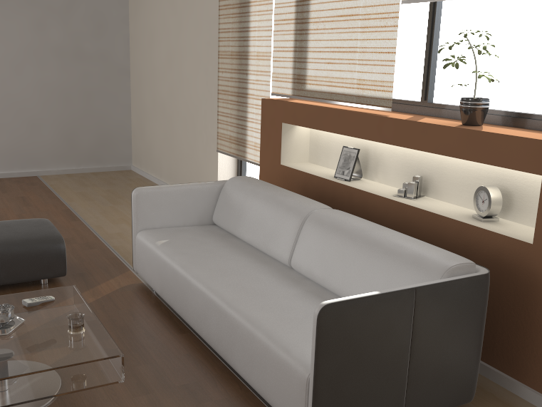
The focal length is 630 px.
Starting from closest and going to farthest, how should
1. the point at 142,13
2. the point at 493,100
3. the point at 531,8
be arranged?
the point at 531,8 < the point at 493,100 < the point at 142,13

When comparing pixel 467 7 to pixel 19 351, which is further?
pixel 467 7

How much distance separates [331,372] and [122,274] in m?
2.43

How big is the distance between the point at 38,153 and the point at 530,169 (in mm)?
6353

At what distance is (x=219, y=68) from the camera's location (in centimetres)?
576

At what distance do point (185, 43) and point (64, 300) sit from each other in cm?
392

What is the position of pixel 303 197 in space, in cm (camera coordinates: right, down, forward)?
(19, -3, 382)

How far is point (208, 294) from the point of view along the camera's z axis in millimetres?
3183

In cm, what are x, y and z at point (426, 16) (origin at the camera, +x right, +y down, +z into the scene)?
(93, -112, 385)

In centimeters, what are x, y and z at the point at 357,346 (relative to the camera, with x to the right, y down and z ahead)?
(33, 55, 242)

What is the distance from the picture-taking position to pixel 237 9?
537 cm

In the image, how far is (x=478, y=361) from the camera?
281 cm

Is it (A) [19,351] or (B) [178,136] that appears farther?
(B) [178,136]

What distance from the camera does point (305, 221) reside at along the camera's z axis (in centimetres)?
353

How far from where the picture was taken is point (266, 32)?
4.98 m

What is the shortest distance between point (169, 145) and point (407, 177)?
374cm

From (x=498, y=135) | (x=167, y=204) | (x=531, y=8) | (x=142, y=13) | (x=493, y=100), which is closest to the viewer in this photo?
(x=498, y=135)

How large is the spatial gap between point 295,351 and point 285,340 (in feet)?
0.33

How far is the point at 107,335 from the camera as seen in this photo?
110 inches

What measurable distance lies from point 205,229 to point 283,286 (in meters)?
1.19

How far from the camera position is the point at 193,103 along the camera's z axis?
21.0 feet

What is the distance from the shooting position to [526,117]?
327 cm
